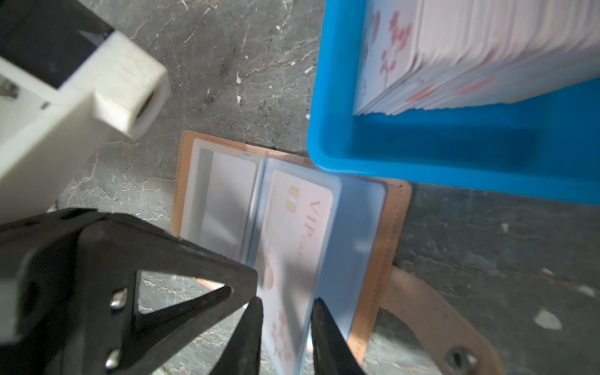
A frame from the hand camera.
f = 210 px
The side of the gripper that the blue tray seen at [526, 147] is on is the right.
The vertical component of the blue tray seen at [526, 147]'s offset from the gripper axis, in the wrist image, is 6.3 cm up.
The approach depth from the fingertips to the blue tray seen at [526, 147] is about 2.3 cm.
